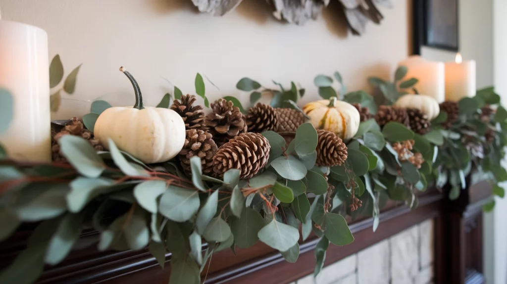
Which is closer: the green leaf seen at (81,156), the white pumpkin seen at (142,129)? the green leaf
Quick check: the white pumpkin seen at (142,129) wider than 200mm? no
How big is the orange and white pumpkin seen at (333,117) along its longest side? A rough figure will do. 85mm
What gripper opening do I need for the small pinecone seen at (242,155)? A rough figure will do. 47mm
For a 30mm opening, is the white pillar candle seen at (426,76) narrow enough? no
